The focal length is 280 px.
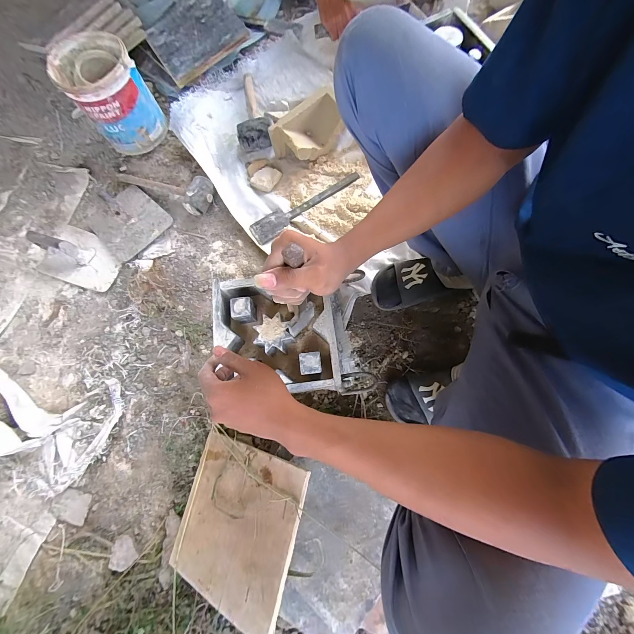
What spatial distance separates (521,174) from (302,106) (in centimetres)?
58.3

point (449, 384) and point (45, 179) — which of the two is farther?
point (45, 179)

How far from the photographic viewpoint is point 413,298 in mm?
636

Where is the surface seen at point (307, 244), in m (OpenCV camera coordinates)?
(-0.010, -0.078, 0.299)

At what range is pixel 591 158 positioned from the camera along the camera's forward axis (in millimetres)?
209

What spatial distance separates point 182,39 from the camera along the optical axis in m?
0.79

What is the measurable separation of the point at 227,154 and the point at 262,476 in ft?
2.66

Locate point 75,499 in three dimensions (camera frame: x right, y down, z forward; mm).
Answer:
(-502, 379, 577)

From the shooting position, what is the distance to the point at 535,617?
209 mm

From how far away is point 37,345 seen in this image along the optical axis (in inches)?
26.53

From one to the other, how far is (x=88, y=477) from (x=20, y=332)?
40.1cm

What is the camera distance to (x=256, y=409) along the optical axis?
0.984 feet

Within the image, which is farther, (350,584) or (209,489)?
(209,489)

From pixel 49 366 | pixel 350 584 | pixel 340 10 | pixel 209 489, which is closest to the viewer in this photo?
pixel 350 584

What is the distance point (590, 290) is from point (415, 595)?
0.30 m

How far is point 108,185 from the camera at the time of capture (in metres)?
0.78

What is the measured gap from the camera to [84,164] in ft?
2.62

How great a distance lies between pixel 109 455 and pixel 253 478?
1.140ft

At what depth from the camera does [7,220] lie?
77.8cm

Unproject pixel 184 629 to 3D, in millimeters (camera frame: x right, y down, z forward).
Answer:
(-243, 572, 509)

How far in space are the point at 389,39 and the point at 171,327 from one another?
2.159ft

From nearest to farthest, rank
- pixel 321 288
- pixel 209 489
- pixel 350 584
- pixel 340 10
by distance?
1. pixel 321 288
2. pixel 350 584
3. pixel 209 489
4. pixel 340 10

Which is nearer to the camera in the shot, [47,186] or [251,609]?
[251,609]
